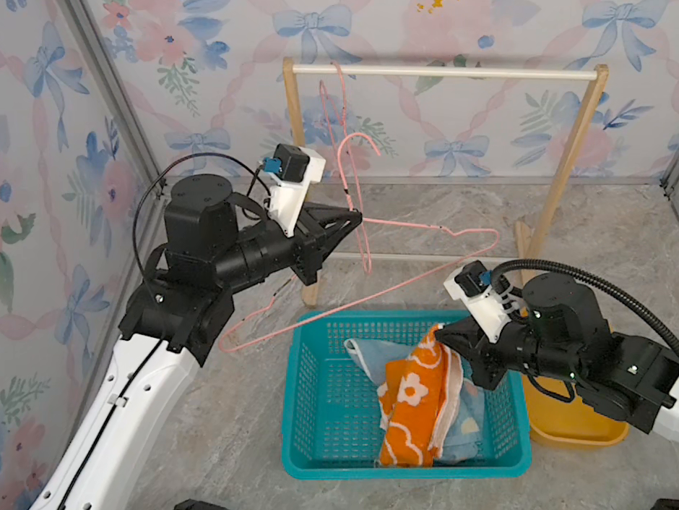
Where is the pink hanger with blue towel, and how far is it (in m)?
(333, 119), 1.143 m
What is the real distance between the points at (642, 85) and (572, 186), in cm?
26.5
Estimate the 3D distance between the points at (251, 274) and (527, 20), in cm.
71.5
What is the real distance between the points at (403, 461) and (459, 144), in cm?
68.8
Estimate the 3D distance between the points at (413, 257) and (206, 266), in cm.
63.5
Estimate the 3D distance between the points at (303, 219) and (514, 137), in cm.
73.3
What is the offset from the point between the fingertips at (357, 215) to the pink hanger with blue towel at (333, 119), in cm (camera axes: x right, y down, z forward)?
-7.4, -22.4, 48.3
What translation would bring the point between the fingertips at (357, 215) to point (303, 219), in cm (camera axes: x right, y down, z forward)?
-5.7, 0.7, -7.1
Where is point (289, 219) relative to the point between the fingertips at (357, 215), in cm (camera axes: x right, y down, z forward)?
-6.9, 0.7, -8.5
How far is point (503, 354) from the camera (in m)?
0.631
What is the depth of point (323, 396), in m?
0.915
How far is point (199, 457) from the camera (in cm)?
85.4
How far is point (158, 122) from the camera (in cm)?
115.0
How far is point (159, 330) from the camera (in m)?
0.478
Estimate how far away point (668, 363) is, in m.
0.529
